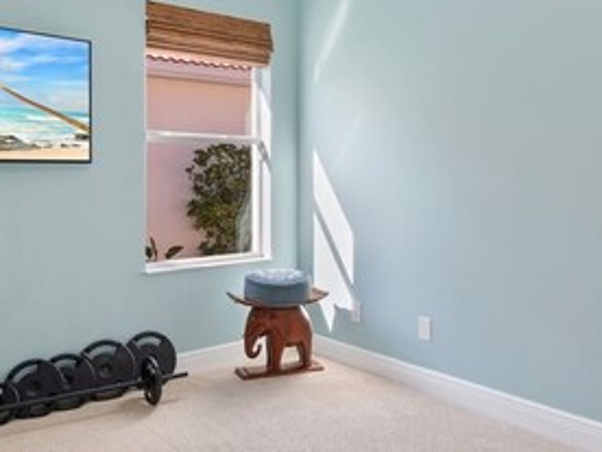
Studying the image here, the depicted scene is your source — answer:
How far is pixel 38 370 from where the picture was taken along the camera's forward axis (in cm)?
322

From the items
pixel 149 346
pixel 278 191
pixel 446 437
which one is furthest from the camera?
pixel 278 191

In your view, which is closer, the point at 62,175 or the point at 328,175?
the point at 62,175

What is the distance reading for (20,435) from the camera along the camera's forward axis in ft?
9.81

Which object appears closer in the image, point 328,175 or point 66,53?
point 66,53

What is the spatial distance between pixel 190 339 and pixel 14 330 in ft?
3.46

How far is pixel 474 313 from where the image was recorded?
11.1 ft

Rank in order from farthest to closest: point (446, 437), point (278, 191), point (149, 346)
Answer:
point (278, 191) > point (149, 346) > point (446, 437)

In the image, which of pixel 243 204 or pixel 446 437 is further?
pixel 243 204

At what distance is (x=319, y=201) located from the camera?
14.2 feet

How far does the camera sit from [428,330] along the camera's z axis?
11.9 feet

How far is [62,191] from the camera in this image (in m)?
3.36

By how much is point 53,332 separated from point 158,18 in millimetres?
1847

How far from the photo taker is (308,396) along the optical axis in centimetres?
356

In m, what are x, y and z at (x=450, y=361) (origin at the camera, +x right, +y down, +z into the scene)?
(0.79, 0.71, 3.53)

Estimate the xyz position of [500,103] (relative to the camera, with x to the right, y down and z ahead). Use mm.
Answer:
(983, -615, 3179)

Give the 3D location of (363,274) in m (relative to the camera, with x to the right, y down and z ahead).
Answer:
(0.38, 0.29, 4.02)

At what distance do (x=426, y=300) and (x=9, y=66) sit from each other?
8.24 ft

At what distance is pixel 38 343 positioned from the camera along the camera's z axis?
10.9 feet

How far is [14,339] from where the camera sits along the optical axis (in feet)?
10.6

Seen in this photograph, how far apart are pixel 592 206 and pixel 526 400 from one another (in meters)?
0.99

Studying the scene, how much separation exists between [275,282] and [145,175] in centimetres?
98

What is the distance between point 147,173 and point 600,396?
2596mm
